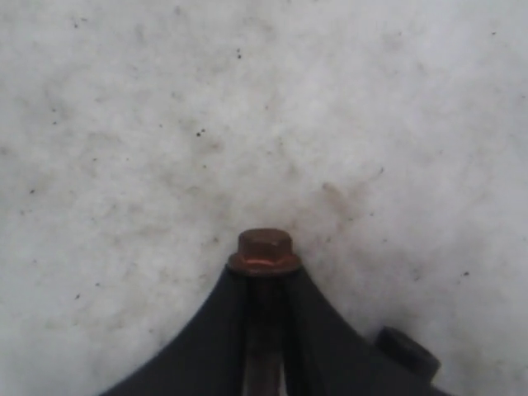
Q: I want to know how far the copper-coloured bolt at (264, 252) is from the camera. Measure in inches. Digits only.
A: 4.3
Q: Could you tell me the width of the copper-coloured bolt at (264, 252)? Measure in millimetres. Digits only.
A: 17
